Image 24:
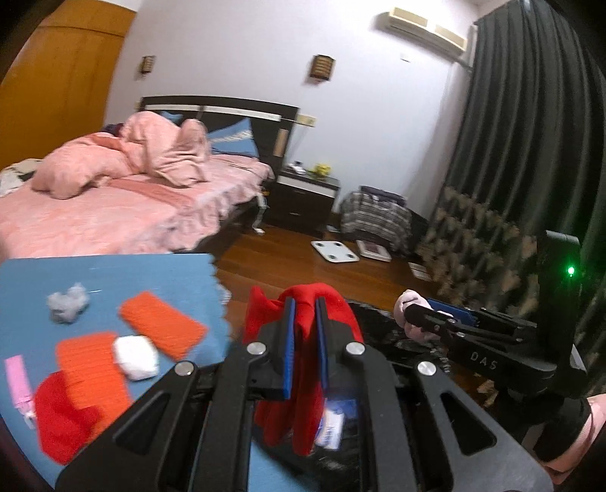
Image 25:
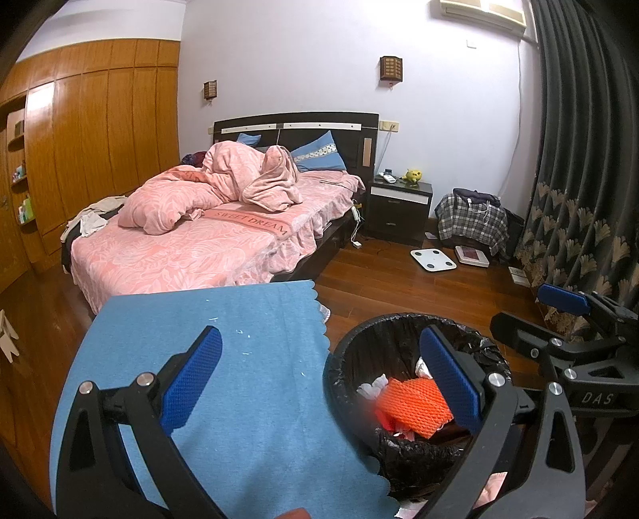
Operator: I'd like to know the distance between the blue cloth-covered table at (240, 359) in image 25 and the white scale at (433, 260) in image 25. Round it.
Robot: 1.7 m
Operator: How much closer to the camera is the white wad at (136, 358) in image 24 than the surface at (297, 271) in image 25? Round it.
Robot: 1.0 m
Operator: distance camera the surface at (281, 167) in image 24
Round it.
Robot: 1.9 m
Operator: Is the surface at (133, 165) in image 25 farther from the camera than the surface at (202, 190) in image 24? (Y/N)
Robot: Y
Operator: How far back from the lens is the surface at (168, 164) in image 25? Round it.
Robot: 2.9 m
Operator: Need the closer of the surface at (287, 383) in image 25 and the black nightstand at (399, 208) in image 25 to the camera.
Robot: the surface at (287, 383) in image 25
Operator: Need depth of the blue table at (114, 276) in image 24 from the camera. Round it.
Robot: 0.3 m
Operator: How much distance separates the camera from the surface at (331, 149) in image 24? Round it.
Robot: 2.0 m
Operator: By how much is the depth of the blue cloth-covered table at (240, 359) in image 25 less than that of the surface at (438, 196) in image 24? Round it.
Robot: 1.4 m
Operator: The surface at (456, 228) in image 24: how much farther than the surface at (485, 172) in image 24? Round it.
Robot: 0.3 m
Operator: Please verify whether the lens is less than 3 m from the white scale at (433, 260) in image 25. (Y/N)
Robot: Y
